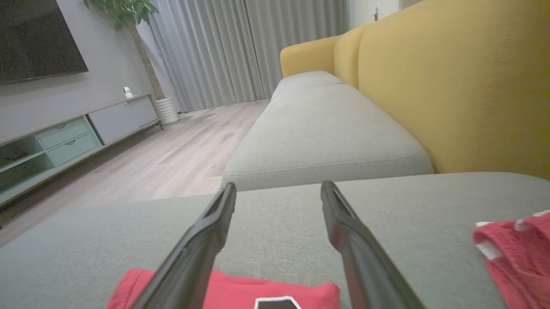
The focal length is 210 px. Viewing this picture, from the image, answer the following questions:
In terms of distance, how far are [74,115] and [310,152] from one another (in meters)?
2.242

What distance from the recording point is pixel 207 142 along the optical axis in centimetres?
199.6

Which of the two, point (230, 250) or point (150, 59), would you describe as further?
point (150, 59)

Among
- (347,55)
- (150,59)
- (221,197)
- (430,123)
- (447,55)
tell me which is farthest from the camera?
(150,59)

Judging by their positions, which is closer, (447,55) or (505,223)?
(505,223)

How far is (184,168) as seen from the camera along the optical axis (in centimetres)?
154.5

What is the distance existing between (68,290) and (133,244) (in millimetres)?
89

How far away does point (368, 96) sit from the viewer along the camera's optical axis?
1.146 meters

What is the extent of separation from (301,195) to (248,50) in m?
3.513

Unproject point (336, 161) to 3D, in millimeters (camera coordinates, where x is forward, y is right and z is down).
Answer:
(518, 150, -26)

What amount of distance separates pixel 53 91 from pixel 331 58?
9.308 feet

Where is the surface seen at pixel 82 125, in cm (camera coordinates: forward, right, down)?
(185.0, -174.4, -41.3)

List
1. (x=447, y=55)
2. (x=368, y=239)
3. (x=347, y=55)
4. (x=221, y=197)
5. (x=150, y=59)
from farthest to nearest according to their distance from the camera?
(x=150, y=59) → (x=347, y=55) → (x=447, y=55) → (x=221, y=197) → (x=368, y=239)

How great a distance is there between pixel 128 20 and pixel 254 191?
348.6 centimetres

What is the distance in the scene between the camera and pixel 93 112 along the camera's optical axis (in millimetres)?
1930

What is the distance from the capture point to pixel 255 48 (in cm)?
323.6

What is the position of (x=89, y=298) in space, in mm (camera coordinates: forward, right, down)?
(242, -224, 153)

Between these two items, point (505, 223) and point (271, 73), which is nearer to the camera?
point (505, 223)

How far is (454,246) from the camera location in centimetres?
21.9

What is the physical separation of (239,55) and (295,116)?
10.042ft

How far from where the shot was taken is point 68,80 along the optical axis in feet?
6.705

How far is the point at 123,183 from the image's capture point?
1.523m

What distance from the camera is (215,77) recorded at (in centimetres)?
353.4
